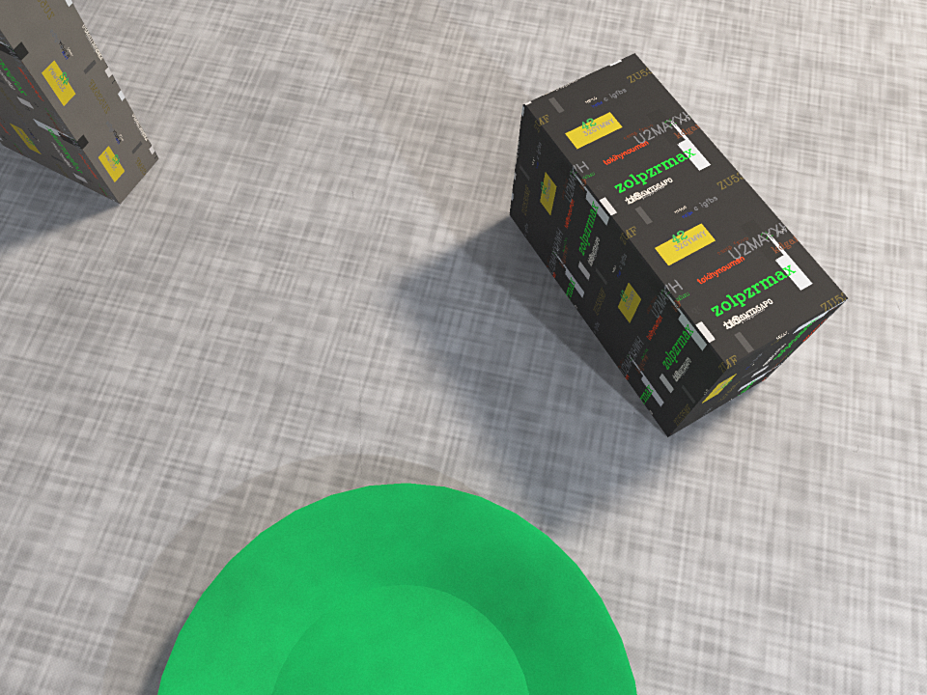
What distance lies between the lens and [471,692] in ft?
1.139

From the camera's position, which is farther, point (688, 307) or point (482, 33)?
point (482, 33)

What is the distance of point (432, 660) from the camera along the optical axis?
35.2 centimetres

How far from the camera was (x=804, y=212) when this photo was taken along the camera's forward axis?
45.7cm

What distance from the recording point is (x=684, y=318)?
325 mm

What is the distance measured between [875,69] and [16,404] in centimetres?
54.9

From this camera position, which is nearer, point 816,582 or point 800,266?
point 800,266

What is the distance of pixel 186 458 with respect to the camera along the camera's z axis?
39.3 cm

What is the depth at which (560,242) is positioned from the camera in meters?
0.404

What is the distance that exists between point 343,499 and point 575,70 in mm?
310

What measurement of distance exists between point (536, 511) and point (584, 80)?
210mm

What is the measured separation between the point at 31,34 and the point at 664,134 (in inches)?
11.39

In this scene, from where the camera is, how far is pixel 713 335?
1.046 feet

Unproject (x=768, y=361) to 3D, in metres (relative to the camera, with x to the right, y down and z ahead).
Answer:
(0.141, 0.006, 0.359)

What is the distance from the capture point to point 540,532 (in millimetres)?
358

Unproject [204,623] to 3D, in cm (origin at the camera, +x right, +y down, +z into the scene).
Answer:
(-11.4, 12.1, 34.2)
